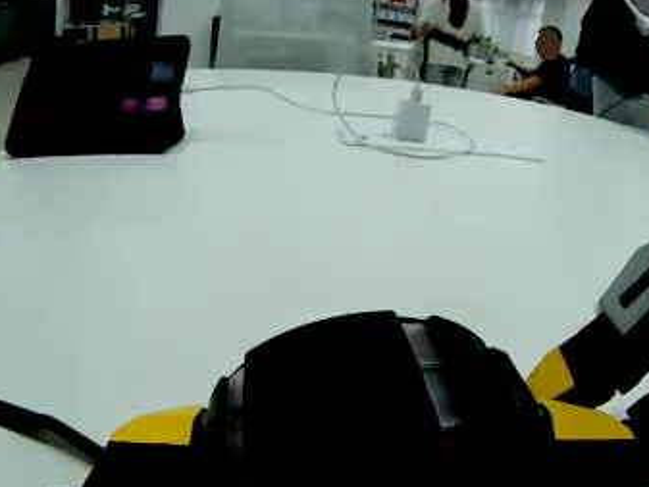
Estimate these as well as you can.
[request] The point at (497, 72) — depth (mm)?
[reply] 3276 mm
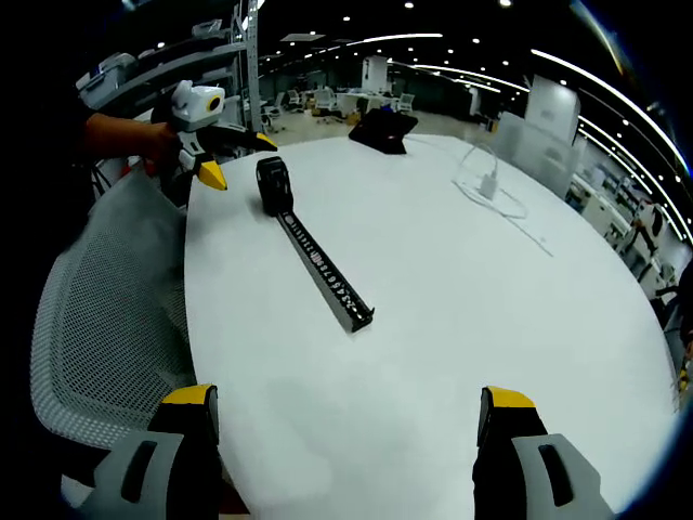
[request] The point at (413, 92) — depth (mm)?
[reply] 3735 mm
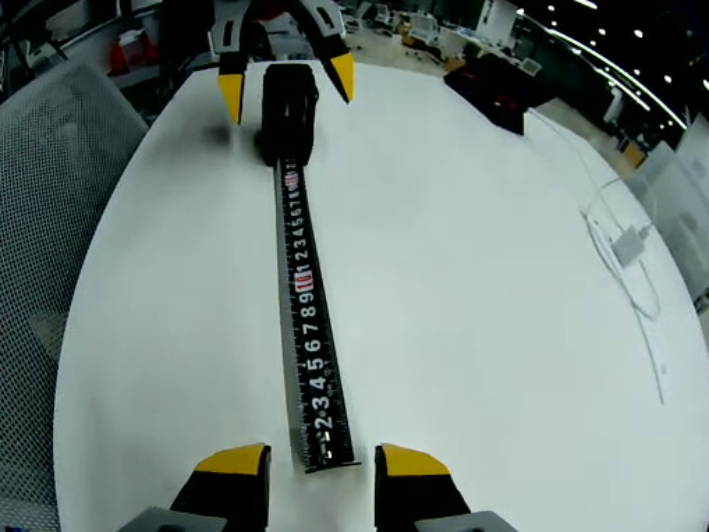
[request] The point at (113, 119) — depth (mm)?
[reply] 237 mm
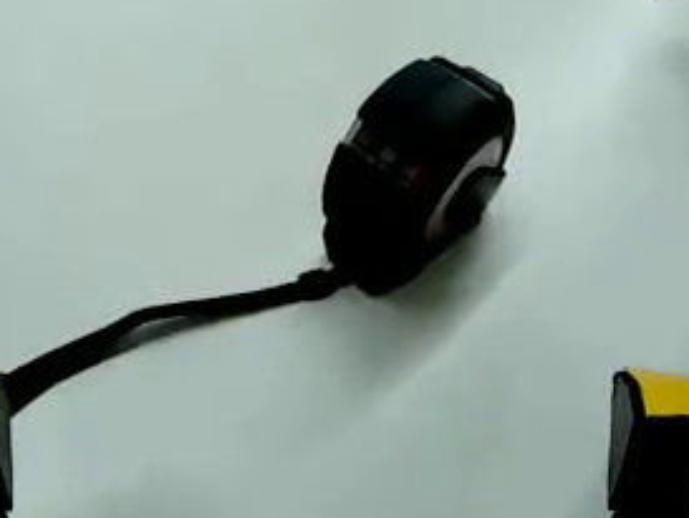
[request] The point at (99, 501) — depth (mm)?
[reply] 157 mm
